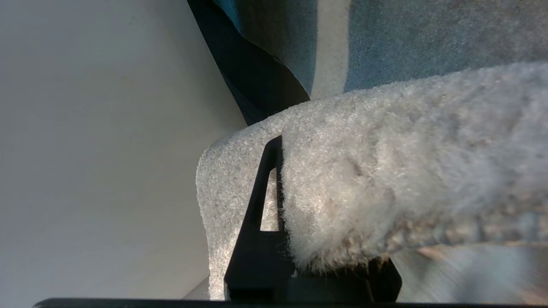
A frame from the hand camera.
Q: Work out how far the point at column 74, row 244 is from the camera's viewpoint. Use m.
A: Approximately 0.322 metres.
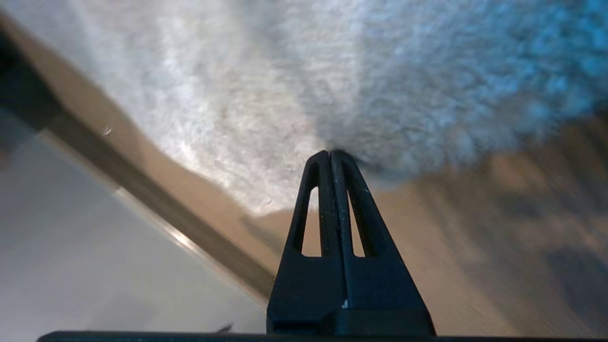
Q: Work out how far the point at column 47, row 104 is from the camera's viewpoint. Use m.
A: Approximately 0.622 metres.
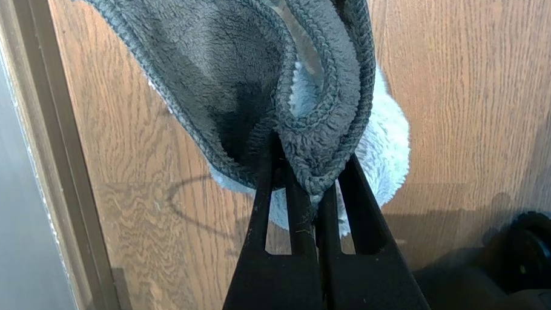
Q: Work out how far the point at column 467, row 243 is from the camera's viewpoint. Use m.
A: Approximately 0.560 metres.
